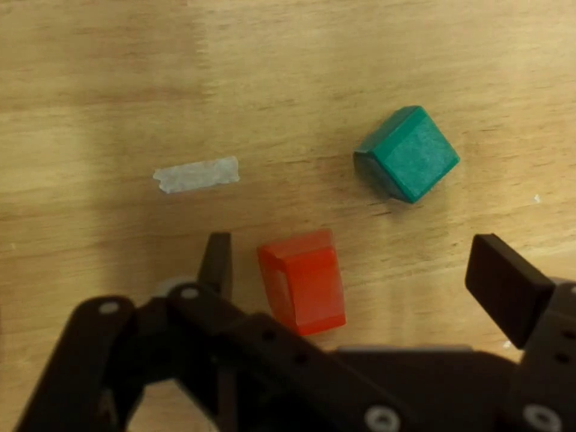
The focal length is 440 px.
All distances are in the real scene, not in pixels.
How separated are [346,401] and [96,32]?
0.193 meters

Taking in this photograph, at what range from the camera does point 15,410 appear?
0.216 m

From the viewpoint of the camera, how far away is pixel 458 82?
0.231m

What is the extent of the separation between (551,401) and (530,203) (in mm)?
201

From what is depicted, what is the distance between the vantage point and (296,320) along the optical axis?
0.198 metres

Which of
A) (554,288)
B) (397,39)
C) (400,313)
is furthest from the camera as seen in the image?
(400,313)

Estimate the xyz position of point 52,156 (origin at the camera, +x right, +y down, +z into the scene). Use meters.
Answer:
(-0.109, -0.028, 0.200)

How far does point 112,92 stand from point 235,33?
6.4 cm

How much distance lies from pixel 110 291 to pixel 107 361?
0.138 m

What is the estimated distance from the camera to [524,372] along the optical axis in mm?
81

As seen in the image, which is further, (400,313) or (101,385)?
(400,313)

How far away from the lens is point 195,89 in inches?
8.16

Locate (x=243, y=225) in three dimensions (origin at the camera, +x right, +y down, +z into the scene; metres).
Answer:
(-0.022, 0.005, 0.222)

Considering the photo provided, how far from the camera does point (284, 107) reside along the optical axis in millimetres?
216

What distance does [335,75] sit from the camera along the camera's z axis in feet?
0.717

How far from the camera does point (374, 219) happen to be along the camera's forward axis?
234 mm

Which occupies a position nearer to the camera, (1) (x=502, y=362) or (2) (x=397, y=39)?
(1) (x=502, y=362)
